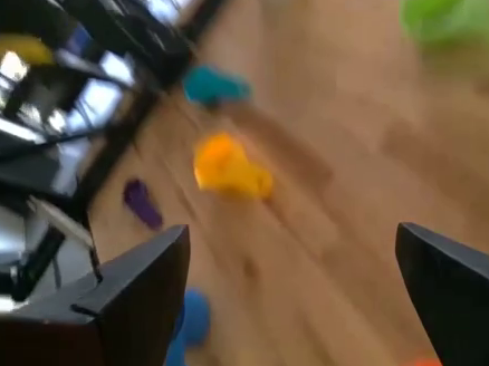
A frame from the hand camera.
(1) Would you say the green cup at (452, 12) is left or right of the gripper? Format: JSON
Solution: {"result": "right"}
(2) Would a 10 cm advance of the TCP along its approach vector fall short of the green cup at (452, 12)? Format: JSON
Solution: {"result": true}
